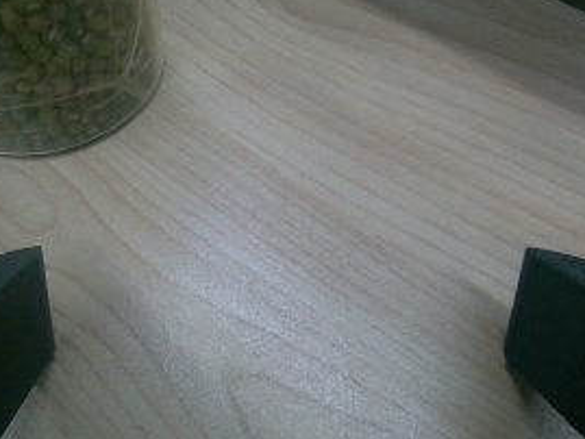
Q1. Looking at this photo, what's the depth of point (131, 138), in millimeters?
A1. Roughly 93 millimeters from the viewpoint.

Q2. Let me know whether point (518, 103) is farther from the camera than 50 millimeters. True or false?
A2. True.

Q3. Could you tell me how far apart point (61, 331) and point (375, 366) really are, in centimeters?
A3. approx 5.0 centimeters

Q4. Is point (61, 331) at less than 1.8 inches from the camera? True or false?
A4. False.

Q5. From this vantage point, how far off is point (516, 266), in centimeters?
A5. It's roughly 8.5 centimeters from the lens.

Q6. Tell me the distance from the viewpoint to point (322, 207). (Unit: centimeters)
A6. Around 8.8 centimeters.

